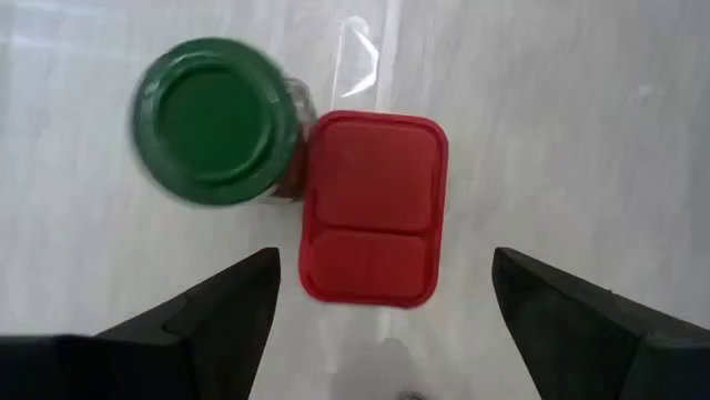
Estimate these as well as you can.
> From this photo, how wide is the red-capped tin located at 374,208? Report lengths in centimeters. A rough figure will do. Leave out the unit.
5
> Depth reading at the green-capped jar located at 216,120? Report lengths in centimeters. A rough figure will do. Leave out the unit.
9
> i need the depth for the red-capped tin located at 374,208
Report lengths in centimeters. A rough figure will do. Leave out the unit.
12
